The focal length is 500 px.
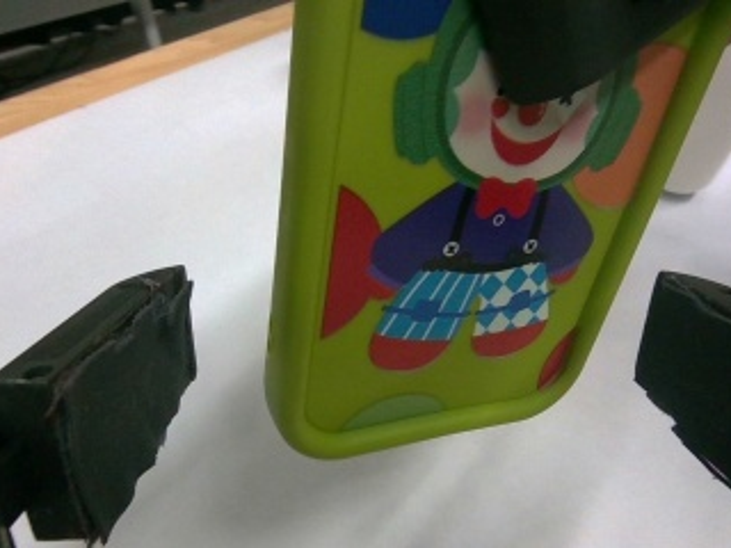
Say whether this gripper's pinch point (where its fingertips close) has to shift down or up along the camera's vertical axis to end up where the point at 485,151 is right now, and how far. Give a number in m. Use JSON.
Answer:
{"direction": "up", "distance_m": 0.028}

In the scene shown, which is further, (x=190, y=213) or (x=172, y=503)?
(x=190, y=213)

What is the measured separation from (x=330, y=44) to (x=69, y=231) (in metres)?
0.251

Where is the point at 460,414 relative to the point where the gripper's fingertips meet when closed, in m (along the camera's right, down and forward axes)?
(0.012, 0.026, 0.005)

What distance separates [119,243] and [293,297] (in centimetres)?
21.0

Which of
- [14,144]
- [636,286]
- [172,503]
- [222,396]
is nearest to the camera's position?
[172,503]

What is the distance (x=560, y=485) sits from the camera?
177 millimetres

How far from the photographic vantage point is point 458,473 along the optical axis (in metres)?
0.179

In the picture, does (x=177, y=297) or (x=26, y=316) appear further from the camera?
(x=26, y=316)

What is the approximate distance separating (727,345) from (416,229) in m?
0.051

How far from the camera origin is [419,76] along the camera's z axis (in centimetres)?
7.1

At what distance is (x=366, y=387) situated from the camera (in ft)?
0.336

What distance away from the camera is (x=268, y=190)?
29.2 centimetres

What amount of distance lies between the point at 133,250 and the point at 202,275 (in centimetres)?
4.3

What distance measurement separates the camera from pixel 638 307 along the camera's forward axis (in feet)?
0.774

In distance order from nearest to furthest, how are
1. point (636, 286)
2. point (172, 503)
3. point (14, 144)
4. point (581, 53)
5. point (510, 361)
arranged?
point (581, 53) → point (510, 361) → point (172, 503) → point (636, 286) → point (14, 144)

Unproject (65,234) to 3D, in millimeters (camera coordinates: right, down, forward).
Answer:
(-159, -21, 263)

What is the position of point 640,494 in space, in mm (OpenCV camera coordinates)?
(99, 79, 175)

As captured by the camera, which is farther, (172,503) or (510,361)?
(172,503)

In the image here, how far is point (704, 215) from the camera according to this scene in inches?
11.25

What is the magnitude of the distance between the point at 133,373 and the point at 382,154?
0.161 ft

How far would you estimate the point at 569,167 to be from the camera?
91 mm

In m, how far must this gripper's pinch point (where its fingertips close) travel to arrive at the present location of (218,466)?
0.111

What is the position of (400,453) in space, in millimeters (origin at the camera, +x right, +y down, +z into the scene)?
(13, 67, 184)

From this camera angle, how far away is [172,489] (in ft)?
0.568

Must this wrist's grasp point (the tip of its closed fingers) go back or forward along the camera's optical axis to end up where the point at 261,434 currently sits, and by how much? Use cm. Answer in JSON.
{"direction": "forward", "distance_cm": 7.4}

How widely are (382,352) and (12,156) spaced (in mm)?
321
